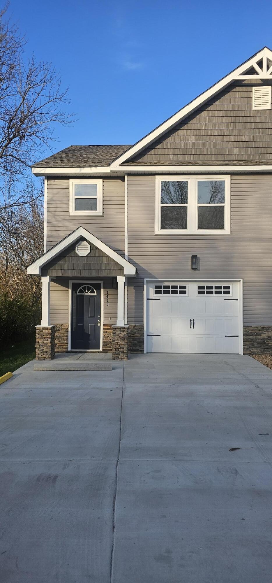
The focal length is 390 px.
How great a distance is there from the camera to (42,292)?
1053 centimetres

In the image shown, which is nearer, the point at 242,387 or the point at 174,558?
the point at 174,558

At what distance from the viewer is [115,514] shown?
3.27 metres

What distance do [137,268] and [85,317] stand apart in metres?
2.21

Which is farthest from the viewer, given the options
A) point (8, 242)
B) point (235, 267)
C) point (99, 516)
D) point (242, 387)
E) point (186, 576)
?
point (8, 242)

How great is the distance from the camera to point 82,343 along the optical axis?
11719 mm

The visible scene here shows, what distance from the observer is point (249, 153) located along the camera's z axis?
36.8 feet

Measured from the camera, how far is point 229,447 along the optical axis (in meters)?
4.70

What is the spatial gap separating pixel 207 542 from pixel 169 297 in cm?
866

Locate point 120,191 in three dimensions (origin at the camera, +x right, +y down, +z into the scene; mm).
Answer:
(-470, -3019, 11688)

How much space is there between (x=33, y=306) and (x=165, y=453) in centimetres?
1411

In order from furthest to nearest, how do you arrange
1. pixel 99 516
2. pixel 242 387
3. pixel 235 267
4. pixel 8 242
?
pixel 8 242 > pixel 235 267 > pixel 242 387 > pixel 99 516

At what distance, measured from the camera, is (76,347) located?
11742 millimetres

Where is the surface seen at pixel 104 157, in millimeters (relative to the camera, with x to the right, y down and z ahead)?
(-971, -4199, 12125)

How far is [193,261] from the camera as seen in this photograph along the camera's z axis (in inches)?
439

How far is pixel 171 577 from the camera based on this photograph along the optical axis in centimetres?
257

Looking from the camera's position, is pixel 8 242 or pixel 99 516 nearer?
pixel 99 516

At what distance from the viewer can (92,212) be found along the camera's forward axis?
11656 mm

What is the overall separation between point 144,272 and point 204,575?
9056 millimetres

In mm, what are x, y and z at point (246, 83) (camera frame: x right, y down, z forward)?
(3239, -6083, 11320)

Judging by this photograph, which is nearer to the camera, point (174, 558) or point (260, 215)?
point (174, 558)

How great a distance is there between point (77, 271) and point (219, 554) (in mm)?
8265

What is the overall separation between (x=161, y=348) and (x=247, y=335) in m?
2.49
